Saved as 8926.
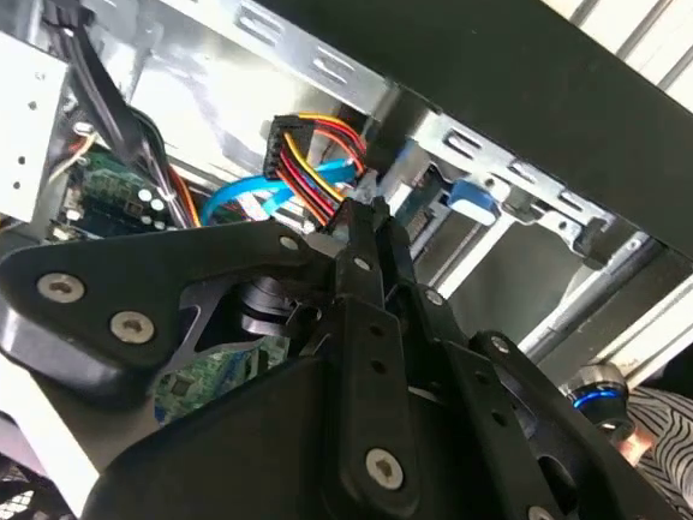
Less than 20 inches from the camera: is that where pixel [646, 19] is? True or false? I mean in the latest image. true
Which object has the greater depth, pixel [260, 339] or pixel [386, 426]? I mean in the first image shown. Pixel [260, 339] is the farther one.
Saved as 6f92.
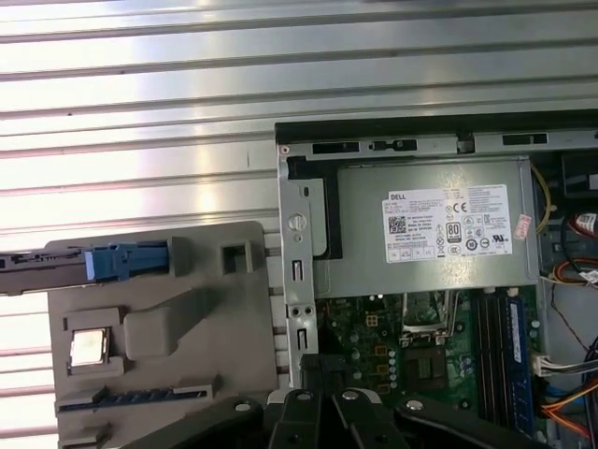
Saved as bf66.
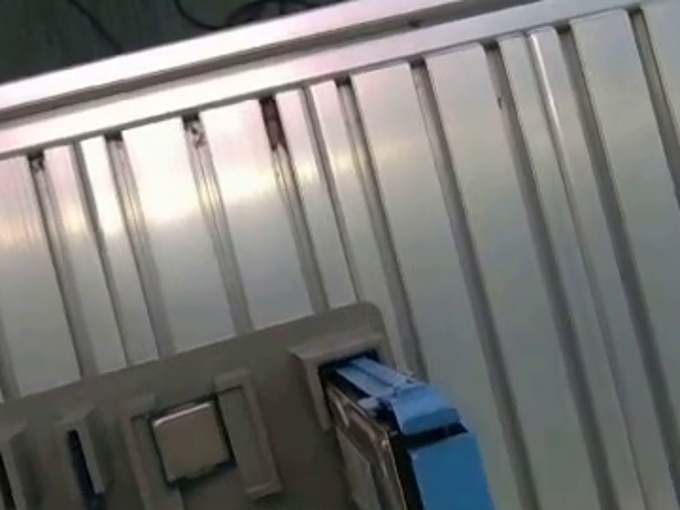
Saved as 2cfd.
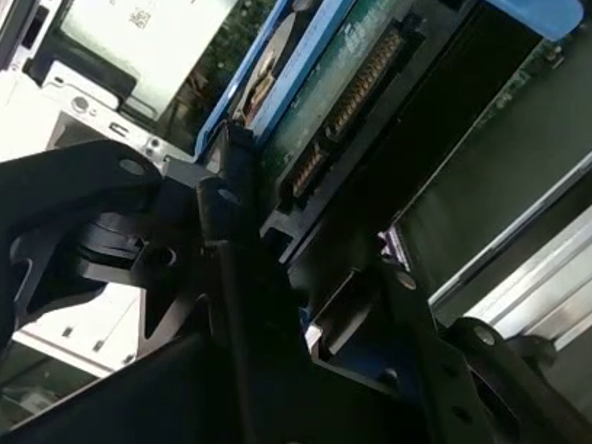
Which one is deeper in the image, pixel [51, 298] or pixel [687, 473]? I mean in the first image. I think pixel [687, 473].
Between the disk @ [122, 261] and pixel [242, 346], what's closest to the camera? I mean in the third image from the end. The disk @ [122, 261] is in front.
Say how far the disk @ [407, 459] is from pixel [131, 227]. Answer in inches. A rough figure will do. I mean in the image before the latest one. 8 inches or so.
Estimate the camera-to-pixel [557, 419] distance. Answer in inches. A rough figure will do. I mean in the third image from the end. 13 inches from the camera.
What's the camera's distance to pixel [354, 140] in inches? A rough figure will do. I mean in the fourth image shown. Pixel [354, 140] sits about 5 inches away.
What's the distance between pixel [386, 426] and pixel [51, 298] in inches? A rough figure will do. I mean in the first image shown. Best guess: 2 inches.
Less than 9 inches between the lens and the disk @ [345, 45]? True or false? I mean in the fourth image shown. true
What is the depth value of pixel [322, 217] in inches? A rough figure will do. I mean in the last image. Roughly 5 inches from the viewpoint.
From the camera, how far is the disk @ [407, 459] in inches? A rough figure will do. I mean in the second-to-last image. 9 inches or so.
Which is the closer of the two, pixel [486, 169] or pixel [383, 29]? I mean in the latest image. Pixel [383, 29] is closer.
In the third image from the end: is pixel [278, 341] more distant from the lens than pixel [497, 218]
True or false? true
